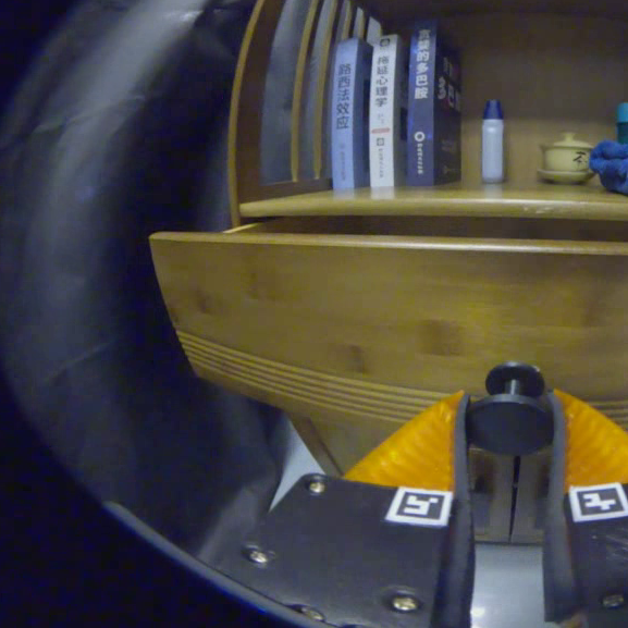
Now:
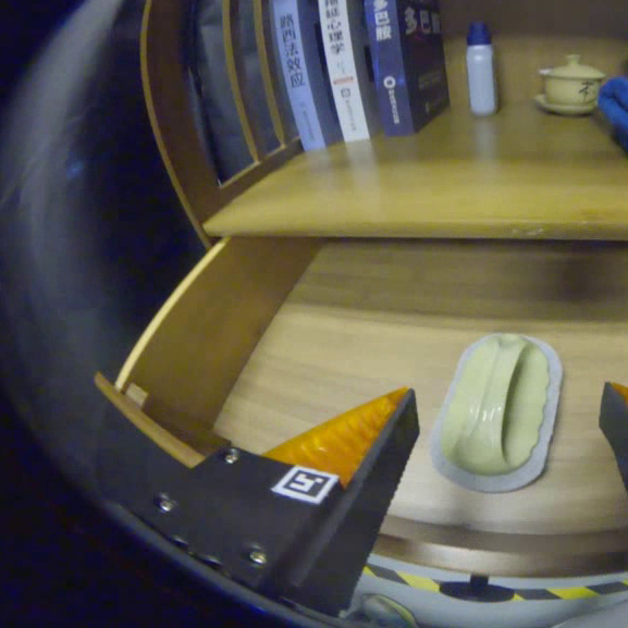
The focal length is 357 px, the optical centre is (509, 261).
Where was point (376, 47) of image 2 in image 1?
[412, 104]
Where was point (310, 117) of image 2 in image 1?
[346, 158]
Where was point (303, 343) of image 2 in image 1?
hidden
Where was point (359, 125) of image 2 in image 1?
[387, 173]
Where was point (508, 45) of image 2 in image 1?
[515, 126]
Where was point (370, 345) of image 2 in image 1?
hidden
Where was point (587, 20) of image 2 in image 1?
[580, 105]
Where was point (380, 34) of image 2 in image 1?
[418, 93]
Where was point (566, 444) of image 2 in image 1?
hidden
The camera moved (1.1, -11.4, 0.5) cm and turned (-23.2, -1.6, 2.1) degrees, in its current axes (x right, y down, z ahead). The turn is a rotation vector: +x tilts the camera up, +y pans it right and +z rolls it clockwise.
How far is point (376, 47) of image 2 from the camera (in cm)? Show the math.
Same point in image 1: (412, 104)
Lens distortion: too large to triangulate
Depth: about 27.8 cm
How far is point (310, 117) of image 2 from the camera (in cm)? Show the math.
Same point in image 1: (346, 158)
Lens distortion: too large to triangulate
Depth: about 31.7 cm
